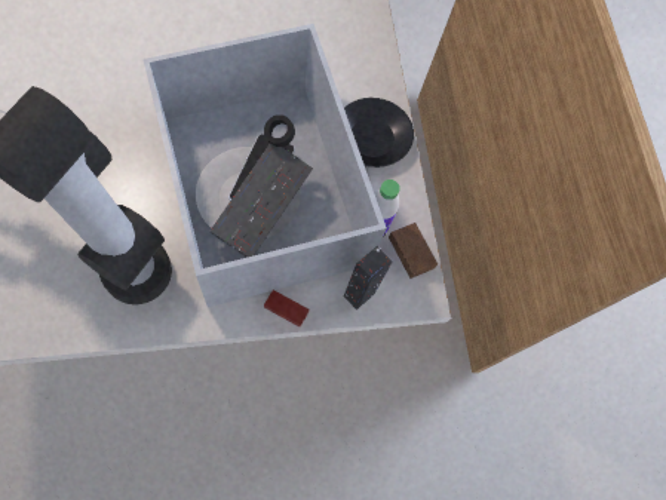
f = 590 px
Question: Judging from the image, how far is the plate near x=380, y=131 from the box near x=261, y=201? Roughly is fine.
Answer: 31 cm.

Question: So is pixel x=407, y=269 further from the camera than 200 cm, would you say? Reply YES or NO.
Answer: NO.

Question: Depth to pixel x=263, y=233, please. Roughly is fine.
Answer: 102 cm.

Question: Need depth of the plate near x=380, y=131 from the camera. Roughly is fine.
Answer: 119 cm.

